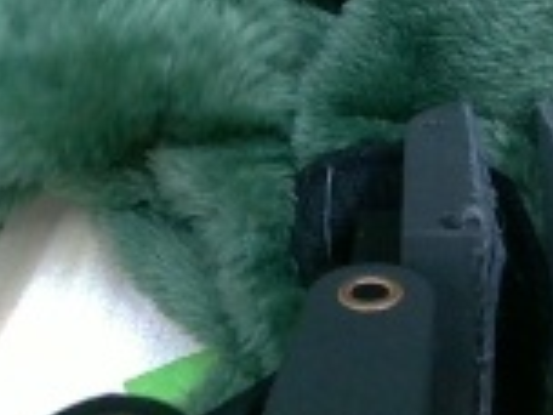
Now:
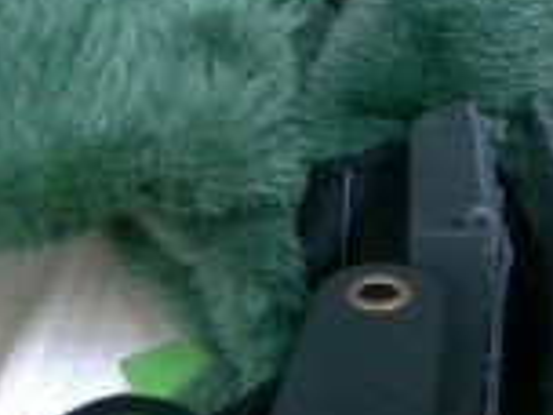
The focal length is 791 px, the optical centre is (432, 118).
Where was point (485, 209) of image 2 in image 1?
[478, 209]
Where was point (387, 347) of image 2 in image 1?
on the gripper
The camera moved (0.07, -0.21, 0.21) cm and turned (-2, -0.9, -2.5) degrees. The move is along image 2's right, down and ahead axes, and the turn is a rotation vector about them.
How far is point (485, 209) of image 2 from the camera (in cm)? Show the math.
Match in image 1: (478, 209)
Lens distortion: small
With the camera's turn undone = (478, 209) rotated by (2, 0.9, 2.5) degrees = (487, 183)
Shift in y = 183 - 209 = -26 px
Pixels from centre = 183 - 118 = 65 px
Depth = (focal length * move down - pixels from centre * move ahead) / shift = (791 * (-0.21) - 65 * 0.21) / (-26) = (-166.11 - 13.65) / (-26) = -179.76 / (-26) = 6.9 cm
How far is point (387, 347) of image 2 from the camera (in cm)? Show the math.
Match in image 1: it moves with the camera, so can't triangulate
Depth by eye ≈ 6.3 cm
